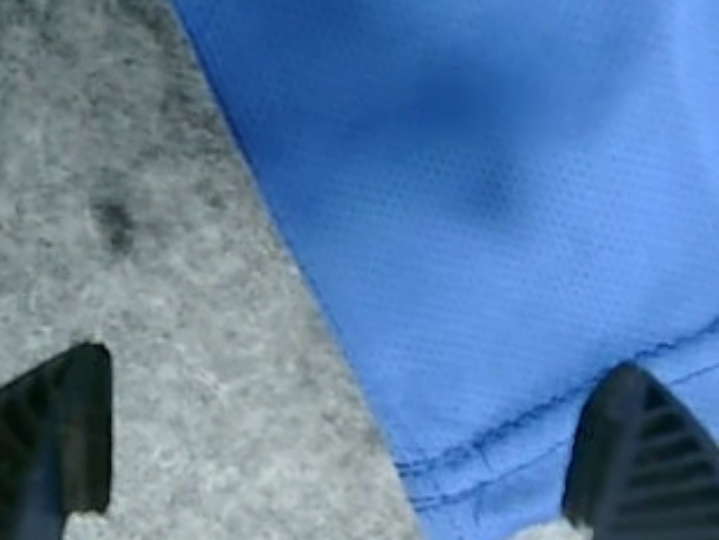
Work out how far the surface at (x=326, y=210) is from the camera's viewpoint.
Answer: About 161 millimetres.
Checking: how far is the surface at (x=66, y=392) from the surface at (x=326, y=210)?
Answer: About 59 millimetres.
Is the separation between the surface at (x=226, y=24) and the camera under 70 millimetres?
Answer: No.
Does the surface at (x=66, y=392) appear deeper in the image than the surface at (x=645, y=180)?
Answer: No.
Please report the distance between the lens and the surface at (x=682, y=264).
Answer: About 173 millimetres.
the depth at the surface at (x=282, y=192)?
Answer: About 160 millimetres.
How far back from the lens is the surface at (x=468, y=19)?
Answer: About 160 millimetres.
